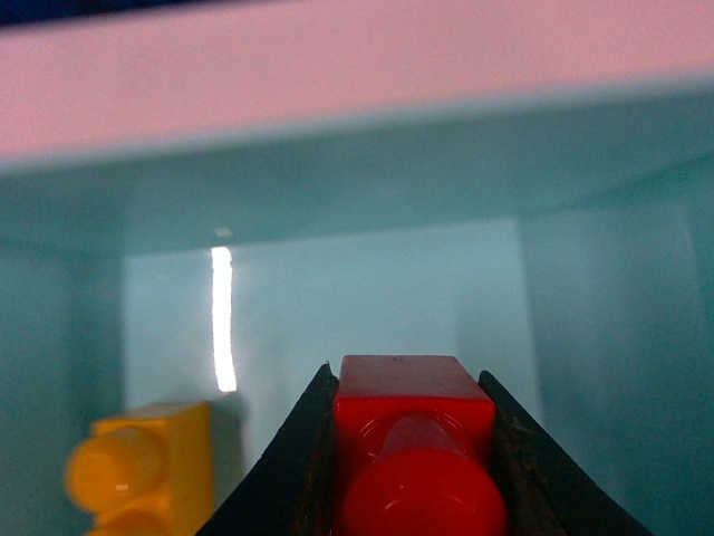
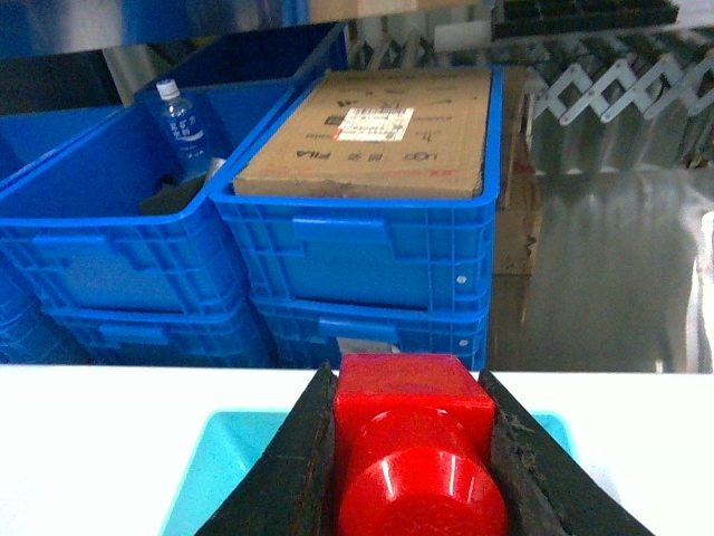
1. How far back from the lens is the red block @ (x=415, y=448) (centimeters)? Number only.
7.2
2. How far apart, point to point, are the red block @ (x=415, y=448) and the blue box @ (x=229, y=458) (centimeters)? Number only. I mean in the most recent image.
40.6
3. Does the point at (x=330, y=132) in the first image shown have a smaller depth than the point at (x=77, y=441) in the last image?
Yes
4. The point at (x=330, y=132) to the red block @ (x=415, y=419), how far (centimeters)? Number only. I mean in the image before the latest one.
6.1
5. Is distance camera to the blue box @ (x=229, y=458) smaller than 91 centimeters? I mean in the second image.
Yes
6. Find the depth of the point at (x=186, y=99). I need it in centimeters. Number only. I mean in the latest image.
76.8
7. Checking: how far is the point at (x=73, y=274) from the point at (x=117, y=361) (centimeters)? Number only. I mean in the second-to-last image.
4.8
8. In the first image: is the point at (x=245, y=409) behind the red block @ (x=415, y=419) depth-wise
Yes
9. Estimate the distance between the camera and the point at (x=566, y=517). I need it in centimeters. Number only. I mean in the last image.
6.2
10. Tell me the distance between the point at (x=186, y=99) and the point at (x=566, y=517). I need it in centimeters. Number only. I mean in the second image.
85.3
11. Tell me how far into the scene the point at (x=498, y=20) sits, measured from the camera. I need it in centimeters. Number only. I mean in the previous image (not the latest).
20.8
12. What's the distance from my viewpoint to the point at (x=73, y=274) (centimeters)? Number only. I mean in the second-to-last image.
21.1
